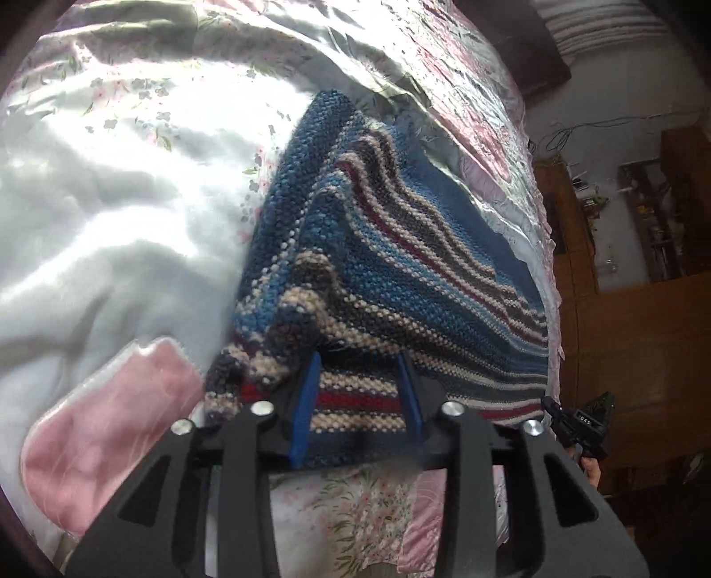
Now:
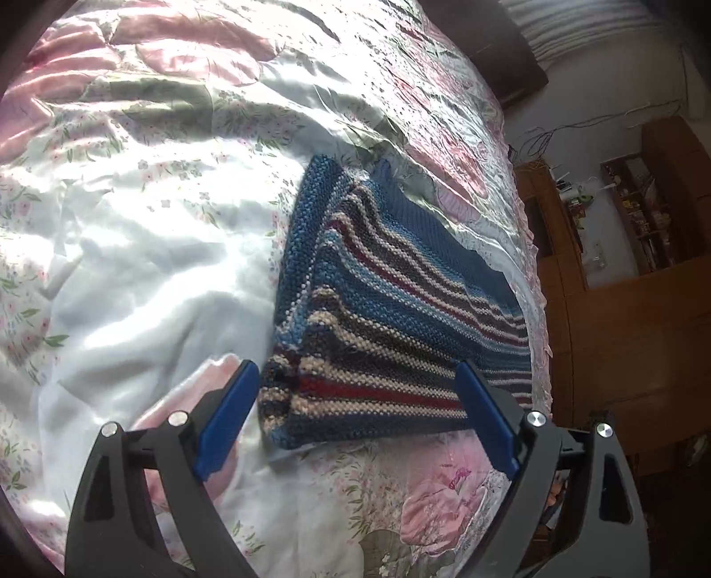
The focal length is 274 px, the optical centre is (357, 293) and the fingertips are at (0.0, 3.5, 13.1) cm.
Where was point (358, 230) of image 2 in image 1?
[372, 180]
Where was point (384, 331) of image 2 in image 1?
[394, 321]
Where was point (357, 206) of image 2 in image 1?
[373, 150]
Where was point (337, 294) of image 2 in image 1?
[333, 264]
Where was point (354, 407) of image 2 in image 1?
[341, 421]
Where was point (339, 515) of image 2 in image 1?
[323, 556]
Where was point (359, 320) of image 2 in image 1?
[358, 304]
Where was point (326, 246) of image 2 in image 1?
[327, 193]
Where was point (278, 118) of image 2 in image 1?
[279, 44]
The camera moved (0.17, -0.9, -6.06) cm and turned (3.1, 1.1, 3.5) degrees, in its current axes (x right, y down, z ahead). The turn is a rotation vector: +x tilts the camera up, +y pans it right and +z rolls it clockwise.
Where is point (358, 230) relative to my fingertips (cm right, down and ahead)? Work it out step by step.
In image 1: (372, 180)
Lens distortion: too large to triangulate
Depth by eye: about 22.1 cm
Right of the camera = (x - centre x) * depth / focal length = (358 - 357) * 22.1 / 274 = 0.1 cm
Down from the camera = (y - centre y) * depth / focal length = (230 - 293) * 22.1 / 274 = -5.1 cm
From the fingertips = (right, down, depth) - fingertips = (0.1, -5.1, 22.1) - (0.0, 3.5, 13.1) = (0.1, -8.6, 9.0) cm
Between the fingers? no
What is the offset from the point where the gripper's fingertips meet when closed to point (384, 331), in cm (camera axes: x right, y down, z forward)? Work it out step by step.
In image 1: (394, 321)
Lens distortion: small
Without the rotation = (394, 321) rotated by (-3.1, -1.1, -3.5) degrees = (391, 334)
Shift in x = 391 - 384 = 7 px, too small to triangulate
Depth by eye: about 20.6 cm
Right of the camera = (x - centre x) * depth / focal length = (384 - 357) * 20.6 / 274 = 2.0 cm
Down from the camera = (y - centre y) * depth / focal length = (331 - 293) * 20.6 / 274 = 2.9 cm
From the fingertips = (right, down, depth) - fingertips = (2.0, 2.9, 20.6) - (0.0, 3.5, 13.1) = (2.0, -0.6, 7.5) cm
Between the fingers? no
